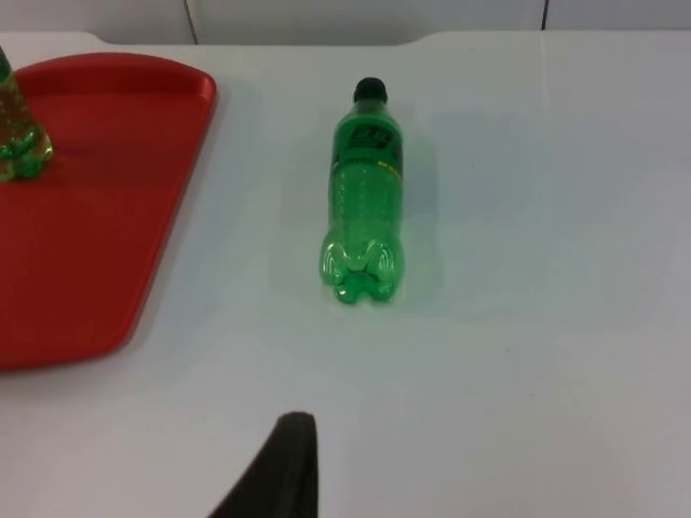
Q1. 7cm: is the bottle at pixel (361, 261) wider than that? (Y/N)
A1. N.

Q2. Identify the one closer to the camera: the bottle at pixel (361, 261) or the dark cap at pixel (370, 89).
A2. bottle

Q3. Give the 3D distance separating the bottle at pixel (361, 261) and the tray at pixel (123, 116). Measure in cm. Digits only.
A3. 35.3

